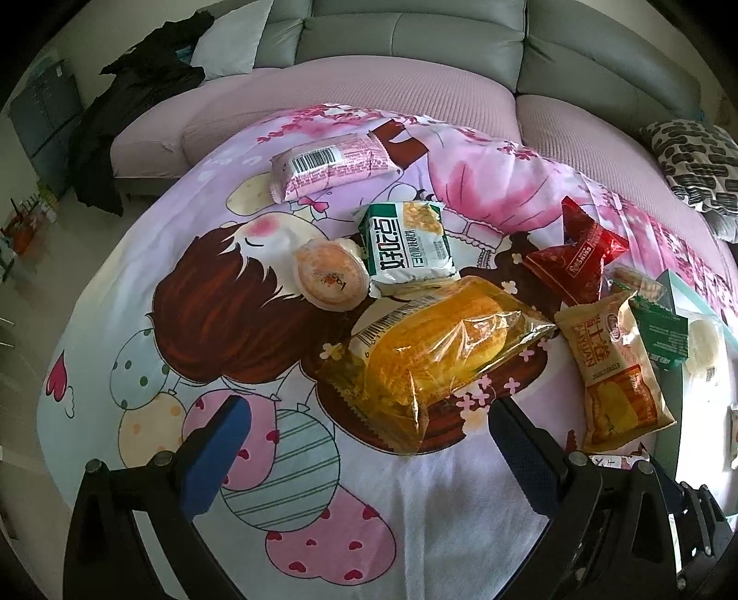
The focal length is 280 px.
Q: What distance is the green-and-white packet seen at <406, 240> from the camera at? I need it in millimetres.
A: The image puts the green-and-white packet seen at <406, 240> at a depth of 171 millimetres.
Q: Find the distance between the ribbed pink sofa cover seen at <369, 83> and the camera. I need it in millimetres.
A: The ribbed pink sofa cover seen at <369, 83> is at a depth of 422 millimetres.
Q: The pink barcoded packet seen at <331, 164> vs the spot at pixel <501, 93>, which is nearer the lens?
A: Looking at the pink barcoded packet seen at <331, 164> and the spot at pixel <501, 93>, what sits nearer the lens is the pink barcoded packet seen at <331, 164>.
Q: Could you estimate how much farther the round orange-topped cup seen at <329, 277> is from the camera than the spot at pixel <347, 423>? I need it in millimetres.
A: The extra depth of the round orange-topped cup seen at <329, 277> over the spot at pixel <347, 423> is 23 millimetres.
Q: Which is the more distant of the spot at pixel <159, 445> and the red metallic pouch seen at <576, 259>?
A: Depth comparison of the spot at pixel <159, 445> and the red metallic pouch seen at <576, 259>: the farther is the red metallic pouch seen at <576, 259>.
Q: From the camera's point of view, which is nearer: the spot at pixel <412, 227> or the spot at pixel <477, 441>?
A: Comparing the spot at pixel <412, 227> and the spot at pixel <477, 441>, the smaller distance from the camera belongs to the spot at pixel <477, 441>.
